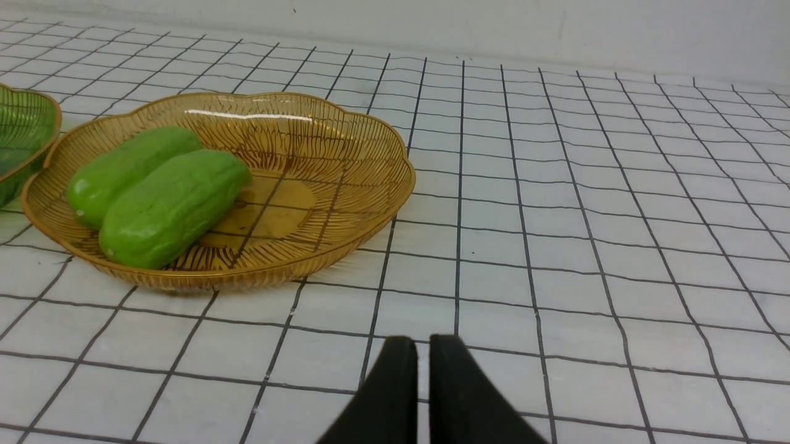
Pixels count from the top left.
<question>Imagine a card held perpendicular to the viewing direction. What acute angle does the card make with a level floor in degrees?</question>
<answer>About 56 degrees.</answer>
